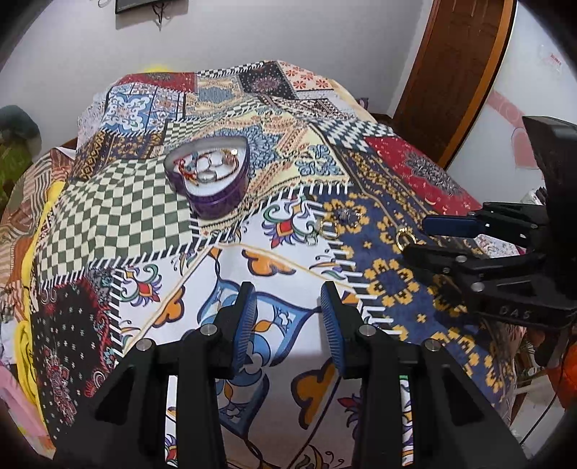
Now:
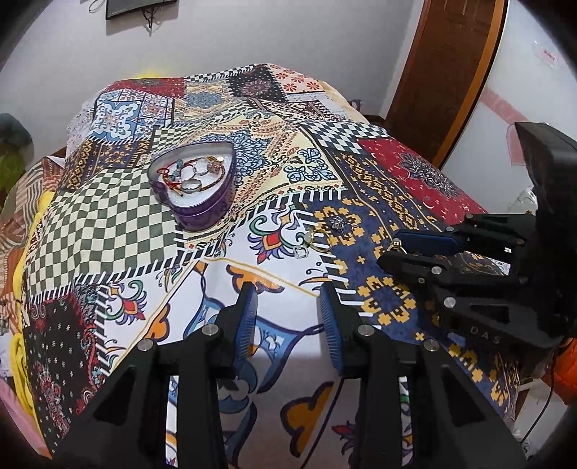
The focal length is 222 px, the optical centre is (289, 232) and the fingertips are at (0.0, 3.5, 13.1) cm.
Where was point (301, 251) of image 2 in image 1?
[311, 239]
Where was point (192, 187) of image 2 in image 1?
[208, 177]
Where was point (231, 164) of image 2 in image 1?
[245, 157]
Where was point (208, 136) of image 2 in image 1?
[221, 130]
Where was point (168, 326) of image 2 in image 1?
[183, 307]
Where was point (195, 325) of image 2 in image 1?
[209, 306]
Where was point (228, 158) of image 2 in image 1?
[242, 152]
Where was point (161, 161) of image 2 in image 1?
[177, 153]
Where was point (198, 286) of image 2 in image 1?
[212, 270]
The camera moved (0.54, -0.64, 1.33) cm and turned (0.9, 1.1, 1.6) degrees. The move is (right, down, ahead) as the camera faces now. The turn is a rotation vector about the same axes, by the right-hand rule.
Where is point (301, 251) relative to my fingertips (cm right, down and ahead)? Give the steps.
Match in image 1: (311, 239)
Lens distortion: small
Without the rotation = (311, 239) rotated by (-0.9, -1.1, -1.6) degrees = (307, 242)
Parallax in y = 242 - 251 = -9 px, too small to triangulate
Estimated depth ≈ 15.4 cm
Right of the camera = (x - centre x) · depth / focal length = (301 - 289) · 15.4 / 222 = 0.8 cm
Down from the camera = (y - centre y) · depth / focal length = (251 - 232) · 15.4 / 222 = 1.3 cm
From the fingertips = (right, down, depth) - fingertips = (0.8, 1.3, 15.4) - (0.0, 3.5, 13.1) = (0.8, -2.2, 2.3) cm
If I closed now, would that point be between the fingertips? no
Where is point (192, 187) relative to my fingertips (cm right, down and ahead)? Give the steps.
Match in image 1: (208, 177)
Lens distortion: too large to triangulate
Estimated depth ≈ 19.6 cm
Right of the camera ≈ -9.3 cm
Down from the camera ≈ -4.4 cm
From the fingertips = (right, down, depth) - fingertips = (-9.3, -4.4, 19.6) - (0.0, 3.5, 13.1) = (-9.3, -7.9, 6.5) cm
If I closed now, would that point be between the fingertips? no
